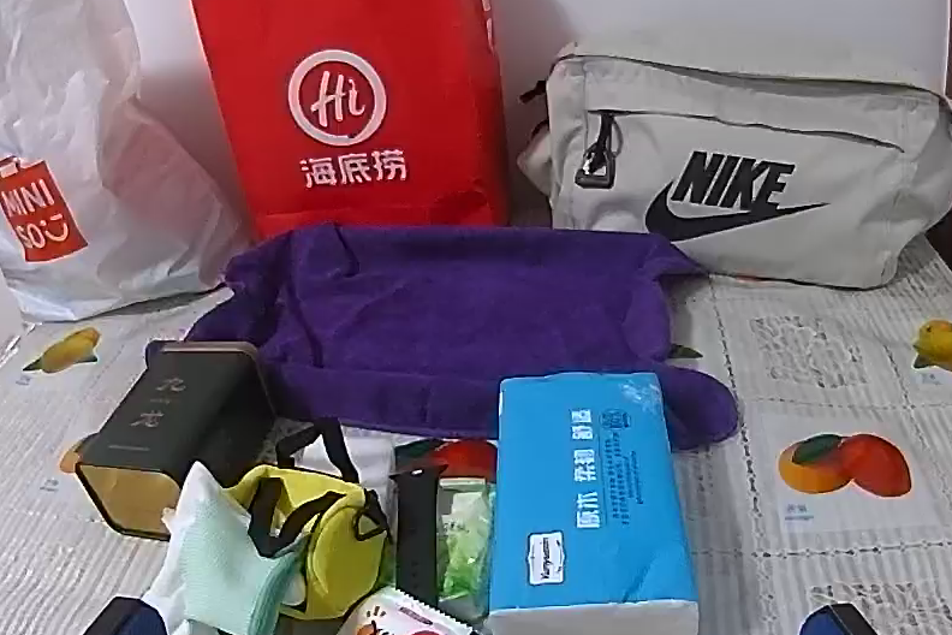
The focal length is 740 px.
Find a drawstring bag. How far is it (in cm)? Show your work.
Pixel: (344, 522)
Edge pixels: (259, 551), (377, 500)
Size in the image = √((377 − 259)² + (551 − 500)²) = 129 px
Actual size ≈ 6.2 cm
Distance from the camera = focal length × actual size ÷ size in the image = 740 × 6.2 ÷ 129 = 35.6 cm
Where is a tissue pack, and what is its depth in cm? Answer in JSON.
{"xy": [590, 582], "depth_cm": 29.5}
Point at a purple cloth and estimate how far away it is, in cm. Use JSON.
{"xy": [370, 327], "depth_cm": 56.3}
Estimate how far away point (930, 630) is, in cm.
30.2
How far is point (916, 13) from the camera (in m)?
0.579
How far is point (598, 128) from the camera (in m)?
0.572
